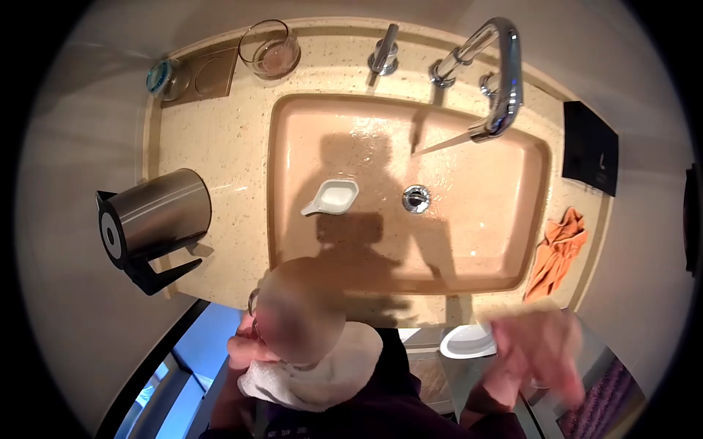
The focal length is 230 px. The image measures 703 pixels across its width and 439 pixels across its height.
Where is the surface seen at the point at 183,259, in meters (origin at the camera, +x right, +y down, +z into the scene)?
(-0.399, 0.088, 0.390)

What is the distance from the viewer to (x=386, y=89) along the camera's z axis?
1.038 ft

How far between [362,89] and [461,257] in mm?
442

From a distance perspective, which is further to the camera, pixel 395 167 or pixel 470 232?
pixel 470 232

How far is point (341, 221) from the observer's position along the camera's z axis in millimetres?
488

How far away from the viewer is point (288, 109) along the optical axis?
0.406m

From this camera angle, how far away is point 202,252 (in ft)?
1.286

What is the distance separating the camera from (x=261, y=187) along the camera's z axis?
36.0cm

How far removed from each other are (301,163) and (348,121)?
131 mm

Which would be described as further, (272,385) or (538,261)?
(538,261)

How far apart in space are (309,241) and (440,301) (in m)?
0.310

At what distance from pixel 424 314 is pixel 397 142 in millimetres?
363

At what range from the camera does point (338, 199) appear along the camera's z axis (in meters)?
0.460

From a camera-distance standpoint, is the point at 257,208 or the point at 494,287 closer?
the point at 257,208

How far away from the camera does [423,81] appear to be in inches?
12.19

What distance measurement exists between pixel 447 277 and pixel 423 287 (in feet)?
0.259

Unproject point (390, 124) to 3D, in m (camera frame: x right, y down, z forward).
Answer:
(0.064, -0.198, 0.431)

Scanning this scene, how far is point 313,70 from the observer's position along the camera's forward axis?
0.306m

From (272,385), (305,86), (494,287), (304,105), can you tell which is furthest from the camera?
(494,287)

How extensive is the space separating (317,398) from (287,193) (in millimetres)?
396

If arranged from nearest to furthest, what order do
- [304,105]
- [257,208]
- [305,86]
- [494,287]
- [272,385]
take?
[272,385], [305,86], [257,208], [304,105], [494,287]

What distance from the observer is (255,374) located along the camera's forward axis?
19.6 centimetres

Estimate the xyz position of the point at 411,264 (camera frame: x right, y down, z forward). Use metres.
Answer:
(0.124, 0.103, 0.510)
